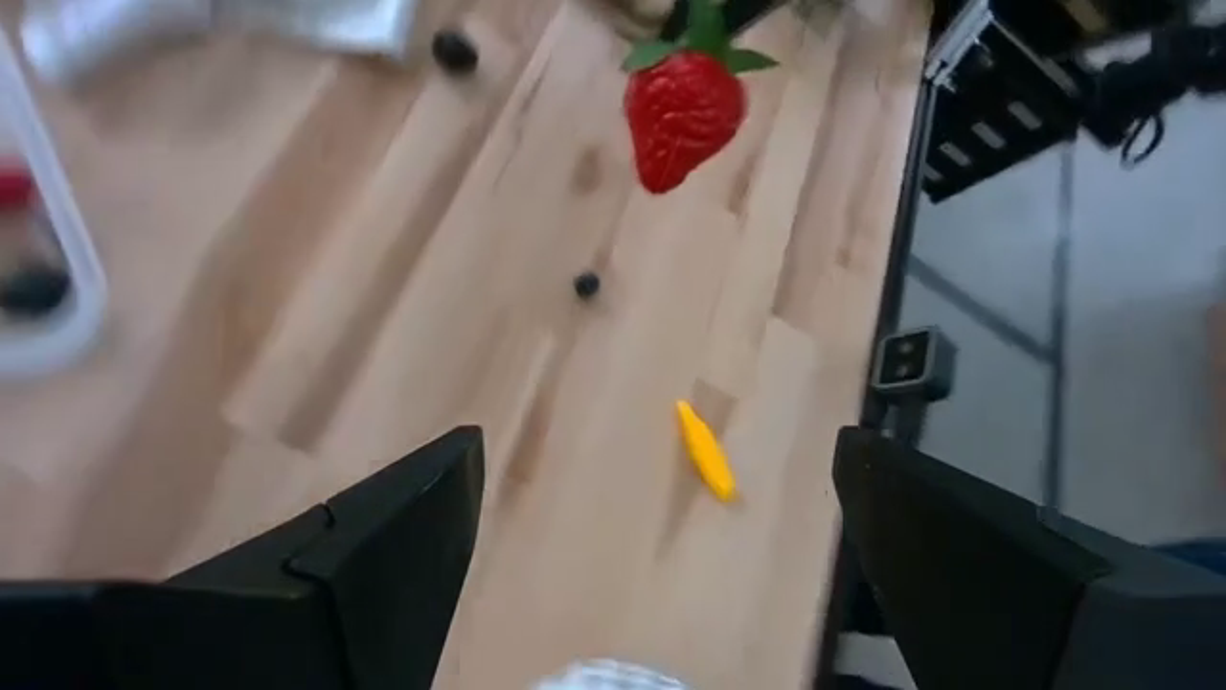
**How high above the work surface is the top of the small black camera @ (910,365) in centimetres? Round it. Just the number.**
6

